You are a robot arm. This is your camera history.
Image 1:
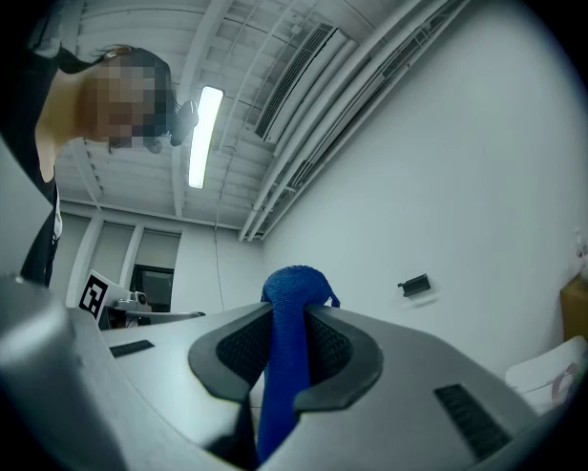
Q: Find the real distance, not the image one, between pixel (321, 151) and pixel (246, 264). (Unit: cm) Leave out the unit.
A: 220
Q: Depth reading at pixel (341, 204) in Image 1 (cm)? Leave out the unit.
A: 137
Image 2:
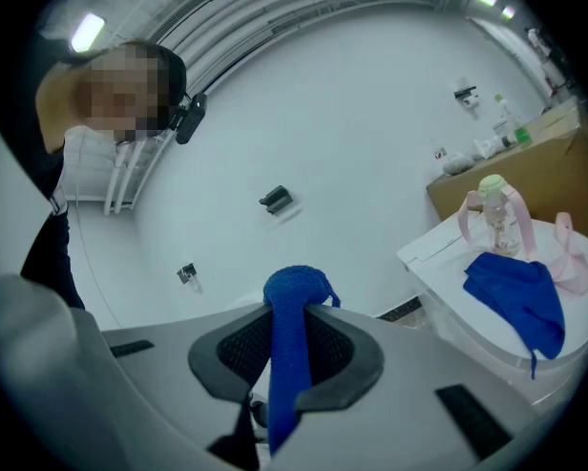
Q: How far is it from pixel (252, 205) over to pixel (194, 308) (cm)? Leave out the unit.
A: 130
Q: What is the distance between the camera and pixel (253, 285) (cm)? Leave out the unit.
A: 102
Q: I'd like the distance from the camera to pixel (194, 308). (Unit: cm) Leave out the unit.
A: 127
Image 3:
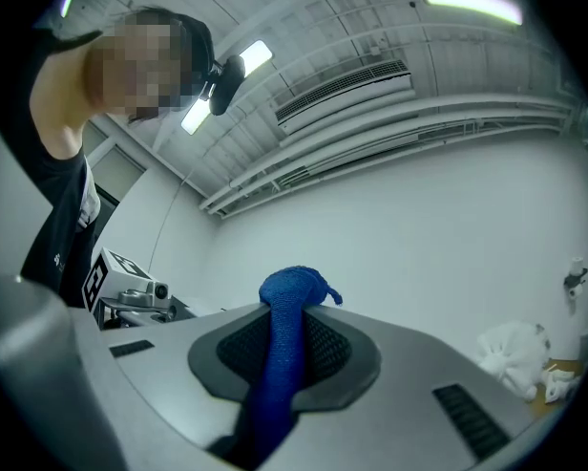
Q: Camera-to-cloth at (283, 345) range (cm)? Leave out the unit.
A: 8
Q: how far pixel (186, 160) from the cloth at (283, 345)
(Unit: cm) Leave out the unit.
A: 270
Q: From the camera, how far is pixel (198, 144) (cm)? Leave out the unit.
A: 158
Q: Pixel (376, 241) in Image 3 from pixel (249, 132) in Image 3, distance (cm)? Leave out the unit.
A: 180
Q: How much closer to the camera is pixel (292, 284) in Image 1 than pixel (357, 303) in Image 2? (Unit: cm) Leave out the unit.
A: 73
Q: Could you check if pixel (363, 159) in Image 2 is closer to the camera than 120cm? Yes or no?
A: Yes.
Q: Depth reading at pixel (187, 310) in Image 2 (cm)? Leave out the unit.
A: 133
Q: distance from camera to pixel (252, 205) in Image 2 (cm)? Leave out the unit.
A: 96
